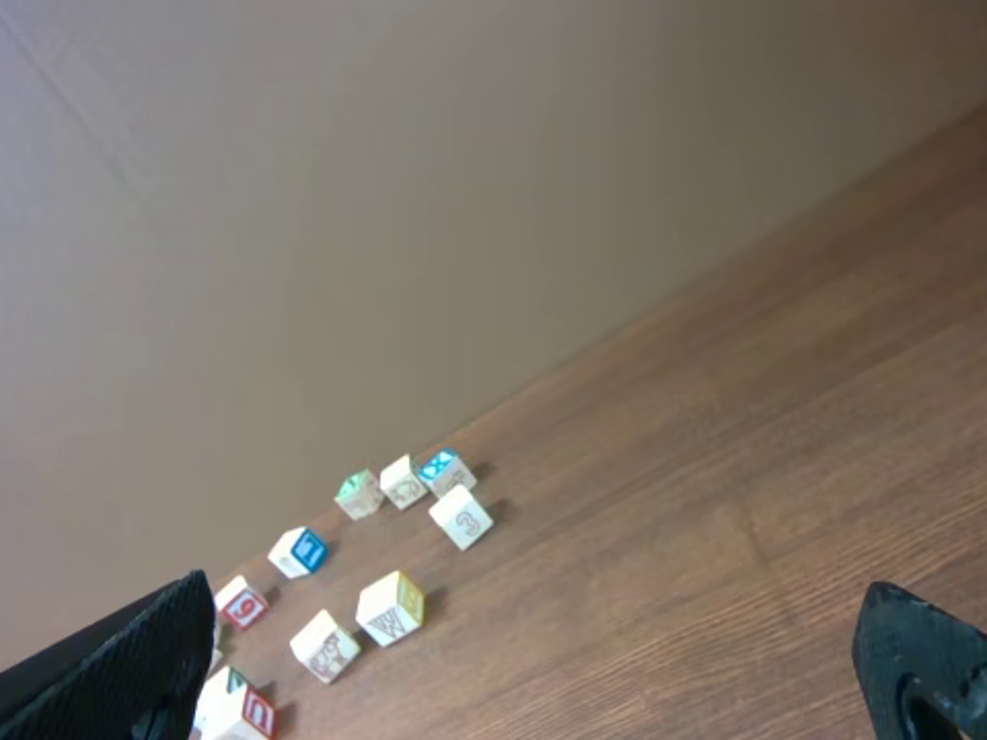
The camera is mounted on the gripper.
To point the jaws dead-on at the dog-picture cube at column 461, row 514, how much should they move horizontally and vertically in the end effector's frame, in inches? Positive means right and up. -2.1, -8.6
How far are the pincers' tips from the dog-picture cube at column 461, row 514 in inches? 15.2
